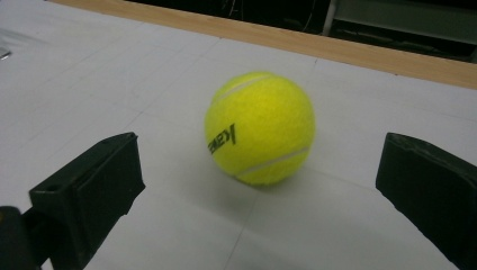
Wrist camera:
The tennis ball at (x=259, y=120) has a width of 5.9 centimetres.
